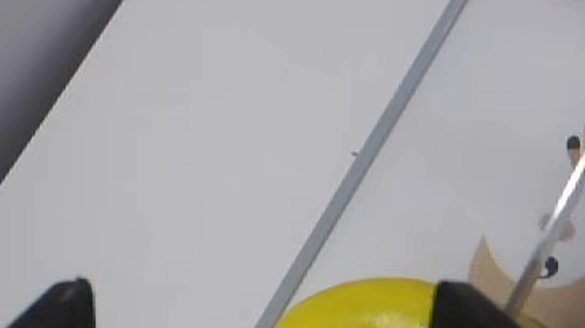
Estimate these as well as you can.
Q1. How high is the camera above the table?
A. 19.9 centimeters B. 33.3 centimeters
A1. B. 33.3 centimeters

